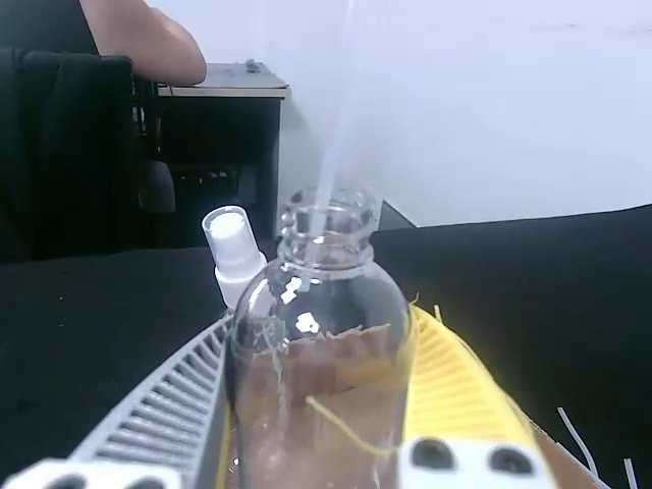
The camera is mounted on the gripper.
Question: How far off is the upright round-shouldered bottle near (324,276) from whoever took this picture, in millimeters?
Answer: 99 mm

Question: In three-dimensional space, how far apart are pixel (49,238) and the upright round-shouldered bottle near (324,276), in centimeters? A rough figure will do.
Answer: 54 cm

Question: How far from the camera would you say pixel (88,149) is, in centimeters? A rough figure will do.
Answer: 53 cm

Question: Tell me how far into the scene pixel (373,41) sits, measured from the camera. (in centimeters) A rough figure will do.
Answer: 141 cm

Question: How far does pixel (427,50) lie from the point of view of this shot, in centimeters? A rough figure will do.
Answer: 115 cm

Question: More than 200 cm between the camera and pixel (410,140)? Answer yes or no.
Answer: no

